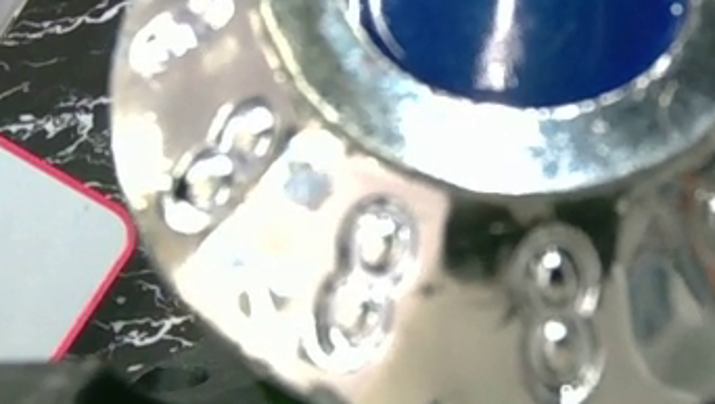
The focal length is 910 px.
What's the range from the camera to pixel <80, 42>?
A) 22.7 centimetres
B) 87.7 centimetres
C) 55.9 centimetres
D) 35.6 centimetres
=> B) 87.7 centimetres
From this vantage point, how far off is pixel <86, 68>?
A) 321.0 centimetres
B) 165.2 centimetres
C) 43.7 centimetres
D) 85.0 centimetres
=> D) 85.0 centimetres
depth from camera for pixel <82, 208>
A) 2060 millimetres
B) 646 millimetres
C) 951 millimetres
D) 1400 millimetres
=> B) 646 millimetres
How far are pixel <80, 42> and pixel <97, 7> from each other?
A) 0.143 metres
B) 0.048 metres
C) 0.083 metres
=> B) 0.048 metres
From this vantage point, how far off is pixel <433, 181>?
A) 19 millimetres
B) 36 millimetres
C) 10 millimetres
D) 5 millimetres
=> B) 36 millimetres
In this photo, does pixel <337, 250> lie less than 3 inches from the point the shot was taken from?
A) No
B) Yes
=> B) Yes
